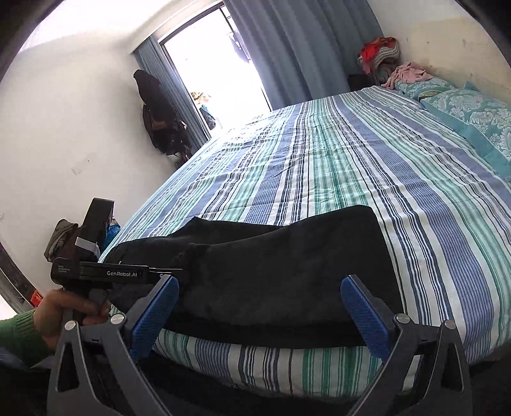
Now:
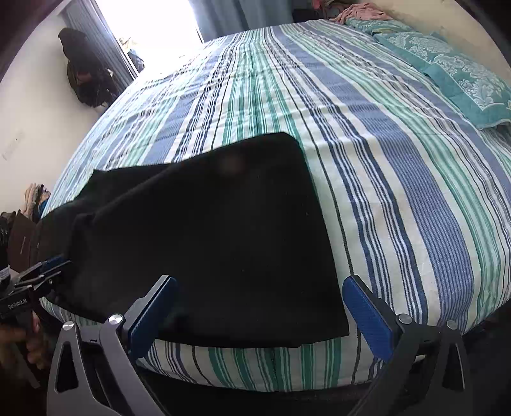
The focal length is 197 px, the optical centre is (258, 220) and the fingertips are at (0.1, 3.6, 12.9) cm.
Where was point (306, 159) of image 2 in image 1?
[381, 229]
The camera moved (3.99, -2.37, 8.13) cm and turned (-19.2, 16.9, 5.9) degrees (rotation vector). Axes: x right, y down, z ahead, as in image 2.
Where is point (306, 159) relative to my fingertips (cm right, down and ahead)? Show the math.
Same point in image 1: (381, 229)
Lens distortion: too large to triangulate
Estimated depth ≈ 19.0 cm
Right of the camera ≈ 4.9 cm
Down from the camera ≈ -6.2 cm
From the fingertips = (right, down, depth) - fingertips = (4.9, -6.2, 19.0) - (0.1, 3.6, 12.9) = (4.8, -9.8, 6.1) cm
Is that point where the fingertips would close? no
